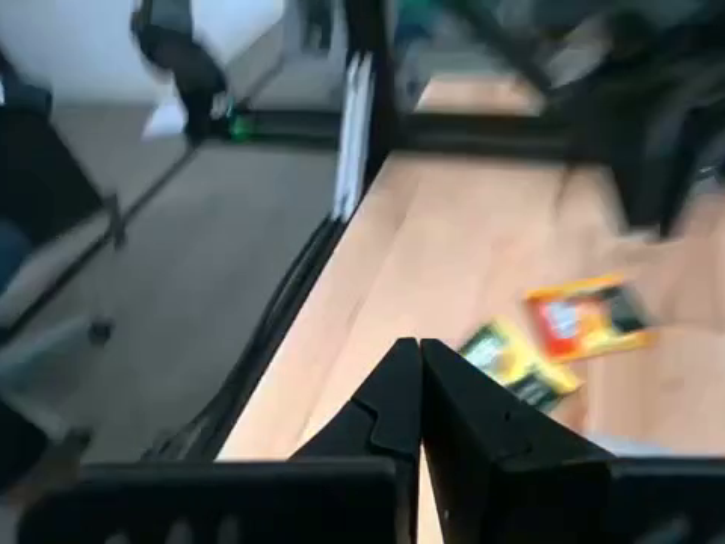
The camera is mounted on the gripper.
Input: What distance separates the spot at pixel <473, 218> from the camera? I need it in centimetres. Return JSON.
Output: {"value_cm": 46.0}
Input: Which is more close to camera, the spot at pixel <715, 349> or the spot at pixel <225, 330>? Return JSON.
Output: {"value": "spot at pixel <715, 349>"}
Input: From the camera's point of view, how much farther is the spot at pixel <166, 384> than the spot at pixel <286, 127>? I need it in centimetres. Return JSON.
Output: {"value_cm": 87.3}
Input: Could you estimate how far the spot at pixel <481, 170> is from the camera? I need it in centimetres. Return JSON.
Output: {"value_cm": 51.0}
